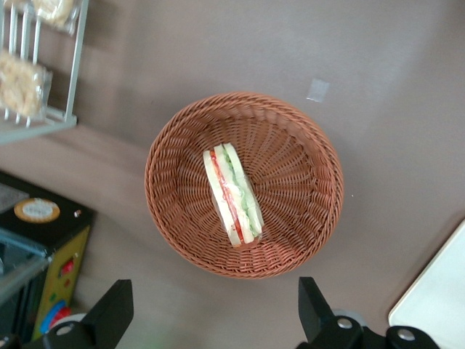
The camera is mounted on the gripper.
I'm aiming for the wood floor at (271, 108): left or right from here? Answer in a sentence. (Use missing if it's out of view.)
missing

